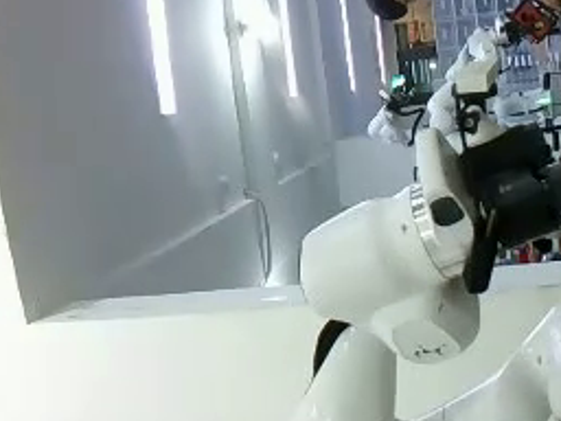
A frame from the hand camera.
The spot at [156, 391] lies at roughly 1.73 m from the camera.
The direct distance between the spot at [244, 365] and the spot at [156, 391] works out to 0.22 m.
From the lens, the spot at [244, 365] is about 1.66 m away.
